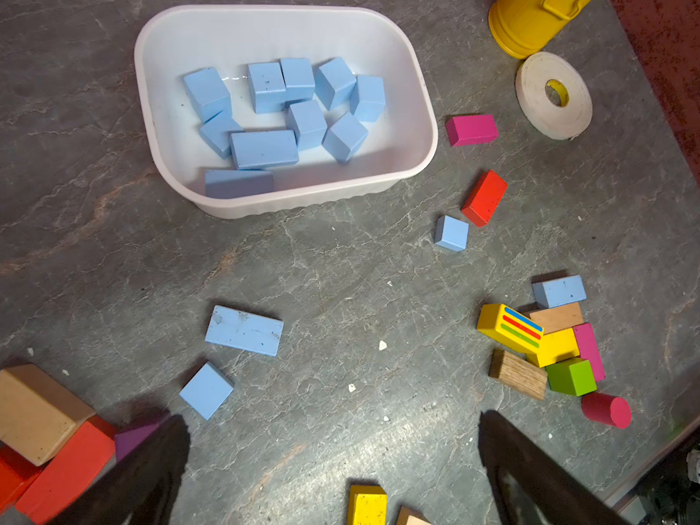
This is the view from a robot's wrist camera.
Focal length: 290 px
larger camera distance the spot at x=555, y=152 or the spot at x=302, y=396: The spot at x=555, y=152.
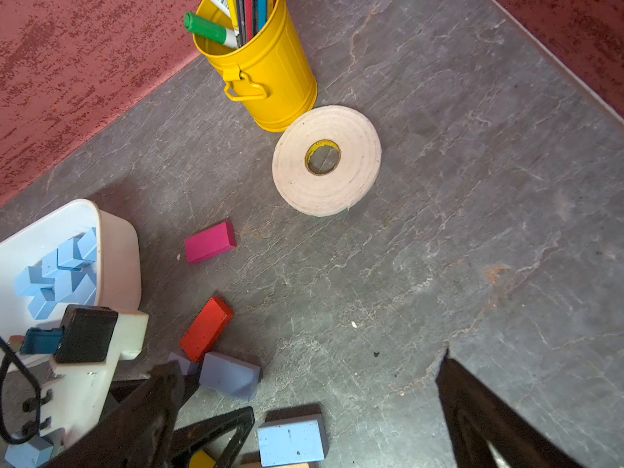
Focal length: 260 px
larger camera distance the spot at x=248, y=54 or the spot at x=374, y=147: The spot at x=374, y=147.
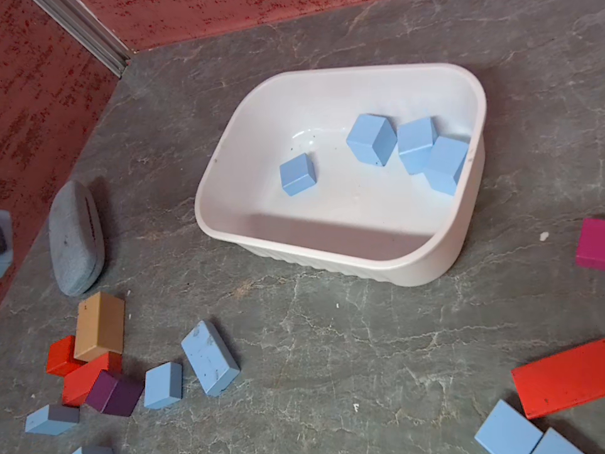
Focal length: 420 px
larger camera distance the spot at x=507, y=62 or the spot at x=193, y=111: The spot at x=193, y=111.
